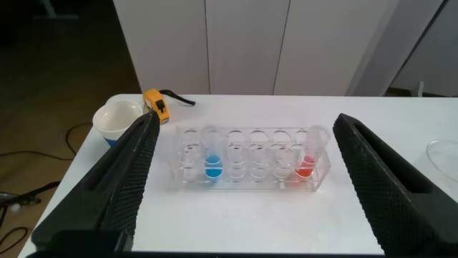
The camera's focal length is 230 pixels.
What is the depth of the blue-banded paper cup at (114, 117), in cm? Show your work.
True size ≈ 7.7 cm
Opposite edges: (100, 133), (131, 100)
Size in pixels = √((131 - 100)² + (133 - 100)²) = 45 px
Distance from the camera = focal length × true size / size in pixels = 230 × 7.7 / 45 = 39.4 cm
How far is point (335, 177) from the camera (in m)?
0.395
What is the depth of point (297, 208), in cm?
35.8
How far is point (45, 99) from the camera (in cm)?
170.2
